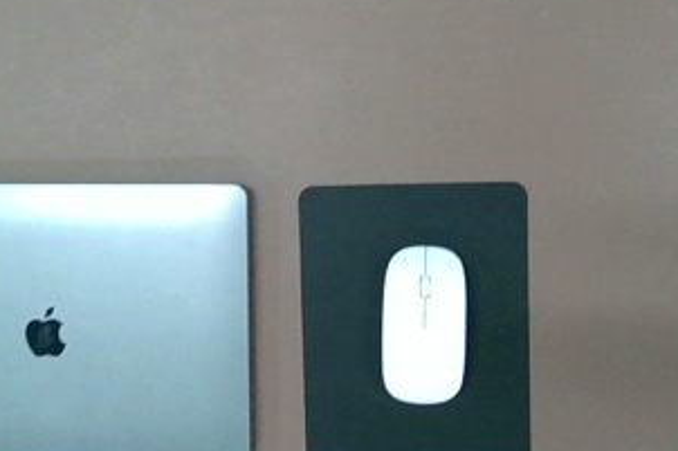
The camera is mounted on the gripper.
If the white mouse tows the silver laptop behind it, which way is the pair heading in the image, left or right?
Right
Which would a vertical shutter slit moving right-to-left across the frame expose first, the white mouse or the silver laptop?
The white mouse
